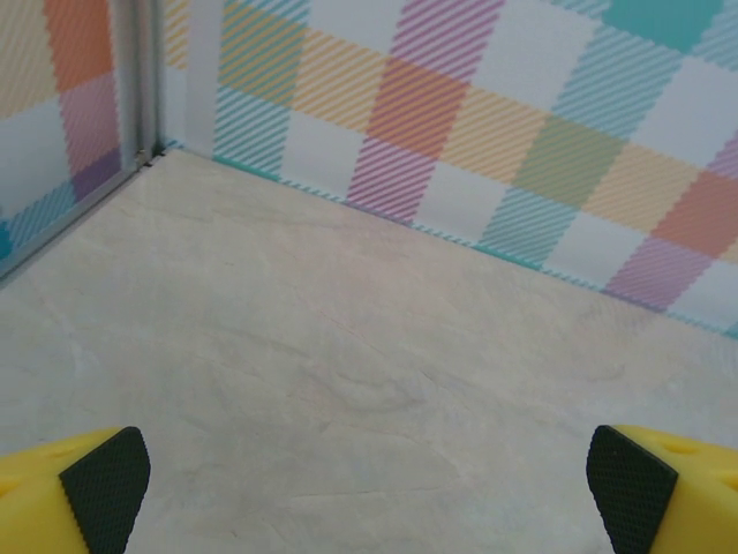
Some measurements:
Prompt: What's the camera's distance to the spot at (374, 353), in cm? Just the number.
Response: 38.4

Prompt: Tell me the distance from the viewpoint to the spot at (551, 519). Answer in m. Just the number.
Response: 0.316

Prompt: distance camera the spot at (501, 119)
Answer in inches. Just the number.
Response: 18.6

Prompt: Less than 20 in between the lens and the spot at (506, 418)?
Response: Yep

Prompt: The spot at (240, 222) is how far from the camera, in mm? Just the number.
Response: 464

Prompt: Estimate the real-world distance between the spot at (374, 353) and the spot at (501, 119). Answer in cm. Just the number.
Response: 28.1

